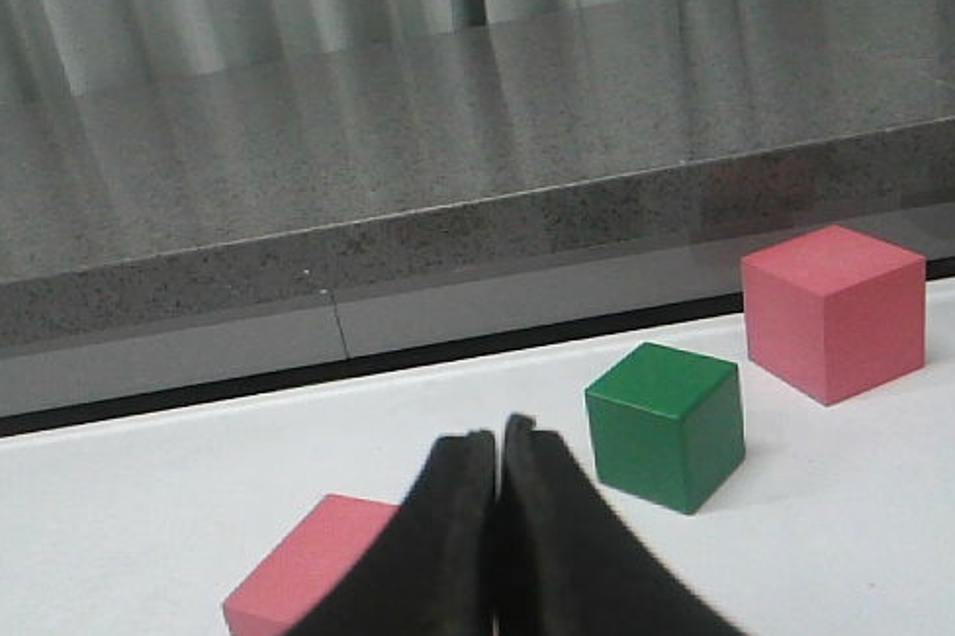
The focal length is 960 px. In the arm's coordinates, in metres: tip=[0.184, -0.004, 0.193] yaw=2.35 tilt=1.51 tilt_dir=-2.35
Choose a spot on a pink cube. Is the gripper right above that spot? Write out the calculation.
Pink cube: at (832, 296)
Spot straight below the gripper: below the picture
Offset right in the picture ~ 0.142 m
Offset up in the picture ~ 0.301 m
Picture right, in the arm's axes = (cos(yaw), sin(yaw)) = (cos(2.35), sin(2.35)) = (-0.703, 0.711)
Picture up, in the arm's axes = (-sin(yaw), cos(yaw)) = (-0.711, -0.703)
Move = offset right * picture right + offset up * picture up = 0.142 * (-0.703, 0.711) + 0.301 * (-0.711, -0.703) = (-0.314, -0.111) m
Target = tip + move = (0.184, -0.004) + (-0.314, -0.111) = (-0.130, -0.115) m
Length of the move = sqrt((-0.314)**2 + (-0.111)**2) = 0.333 m
Lined up (within 0.02 m)? 0.333 >= 0.02, so no
